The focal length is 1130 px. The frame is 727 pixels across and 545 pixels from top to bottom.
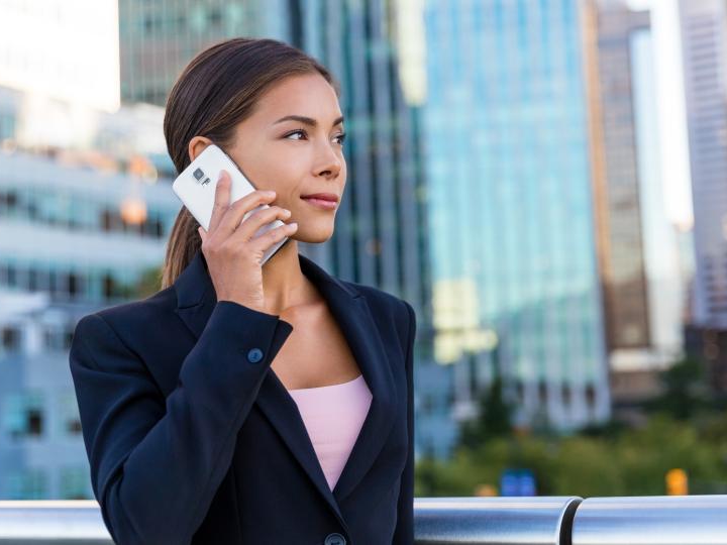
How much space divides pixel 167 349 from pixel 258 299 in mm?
246

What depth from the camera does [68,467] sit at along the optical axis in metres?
51.6

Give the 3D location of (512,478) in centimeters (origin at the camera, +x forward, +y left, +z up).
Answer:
(6030, -799, -1108)

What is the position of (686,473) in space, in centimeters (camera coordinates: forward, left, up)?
(6783, -1953, -1220)

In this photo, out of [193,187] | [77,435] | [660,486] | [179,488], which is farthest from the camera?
[660,486]

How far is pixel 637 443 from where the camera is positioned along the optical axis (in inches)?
3038

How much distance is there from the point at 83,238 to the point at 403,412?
56.9 metres

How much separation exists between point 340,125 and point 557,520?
0.92 meters

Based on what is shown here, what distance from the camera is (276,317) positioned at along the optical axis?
2.05 m

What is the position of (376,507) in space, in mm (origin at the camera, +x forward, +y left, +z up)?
(2227, -25, -464)

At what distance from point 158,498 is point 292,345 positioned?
0.55 meters

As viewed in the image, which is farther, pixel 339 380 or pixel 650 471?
pixel 650 471

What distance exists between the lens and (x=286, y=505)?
2.16 meters

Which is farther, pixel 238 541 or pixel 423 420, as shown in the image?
pixel 423 420

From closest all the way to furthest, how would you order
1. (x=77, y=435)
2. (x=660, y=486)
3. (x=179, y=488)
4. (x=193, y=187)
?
(x=179, y=488) → (x=193, y=187) → (x=77, y=435) → (x=660, y=486)

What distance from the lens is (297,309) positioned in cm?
245

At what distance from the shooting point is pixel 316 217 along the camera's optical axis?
2.26m

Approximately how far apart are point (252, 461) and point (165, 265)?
61 centimetres

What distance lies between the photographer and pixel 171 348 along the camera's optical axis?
2.19m

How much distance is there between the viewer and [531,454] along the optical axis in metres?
67.0

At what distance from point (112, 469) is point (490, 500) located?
820mm

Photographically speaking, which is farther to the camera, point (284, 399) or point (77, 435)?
point (77, 435)

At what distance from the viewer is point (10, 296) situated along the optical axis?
54298 millimetres
